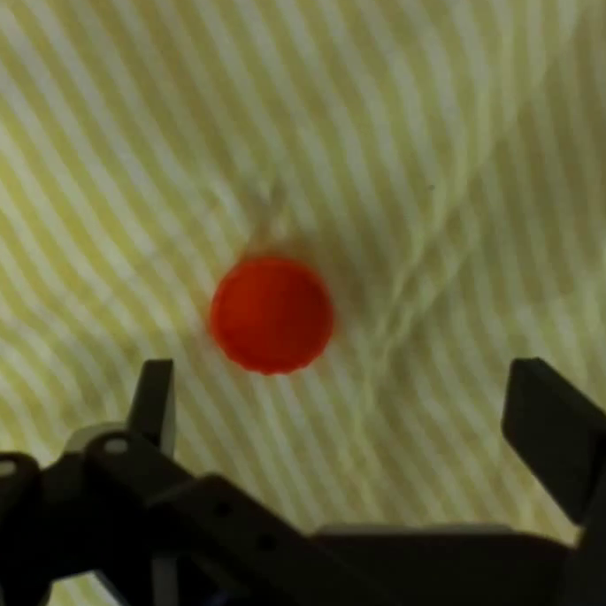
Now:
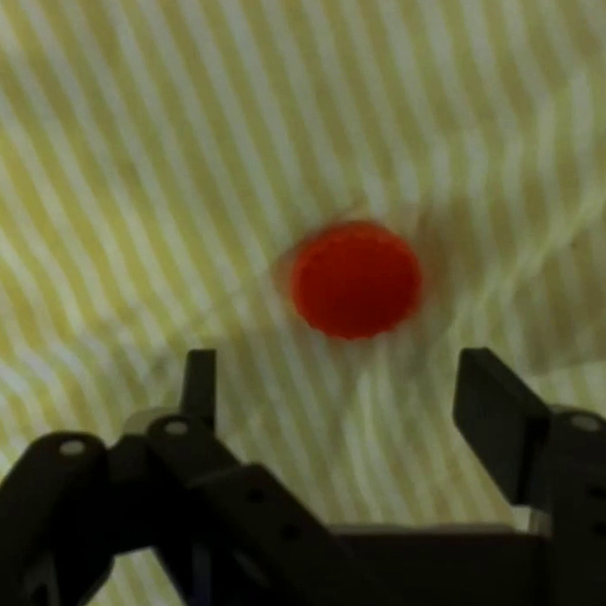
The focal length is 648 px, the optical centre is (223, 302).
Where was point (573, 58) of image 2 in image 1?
[391, 45]
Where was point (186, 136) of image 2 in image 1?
[33, 157]
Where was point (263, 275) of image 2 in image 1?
[132, 282]
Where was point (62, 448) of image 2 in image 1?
on the gripper
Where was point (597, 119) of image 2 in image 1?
[425, 101]
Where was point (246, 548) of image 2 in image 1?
on the gripper
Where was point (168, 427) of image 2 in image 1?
on the gripper
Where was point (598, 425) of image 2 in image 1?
on the gripper
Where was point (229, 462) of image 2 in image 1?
on the gripper
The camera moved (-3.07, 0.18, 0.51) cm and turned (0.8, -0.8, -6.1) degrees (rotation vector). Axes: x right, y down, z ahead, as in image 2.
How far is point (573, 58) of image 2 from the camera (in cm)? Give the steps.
Match in image 1: (391, 45)
Lens distortion: small
Without the rotation = (391, 45) rotated by (-0.8, 0.8, 6.1) degrees = (426, 74)
Disparity in x = 426 − 573 = -147 px
Pixels from centre = 426 − 223 = 203 px
Depth = (focal length × move right − pixels from centre × move ahead) / disparity = (648 × (-3.07) − 203 × 0.51) / (-147) = (-1989.36 − 103.53) / (-147) = -2092.89 / (-147) = 14.2 cm
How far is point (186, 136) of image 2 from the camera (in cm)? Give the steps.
Match in image 1: (33, 157)
Lens distortion: small
Without the rotation = (33, 157) rotated by (-0.8, 0.8, 6.1) degrees = (59, 148)
Disparity in x = 59 − 186 = -127 px
Pixels from centre = 59 − 223 = -164 px
Depth = (focal length × move right − pixels from centre × move ahead) / disparity = (648 × (-3.07) − (-164) × 0.51) / (-127) = (-1989.36 − (-83.64)) / (-127) = -1905.72 / (-127) = 15.0 cm
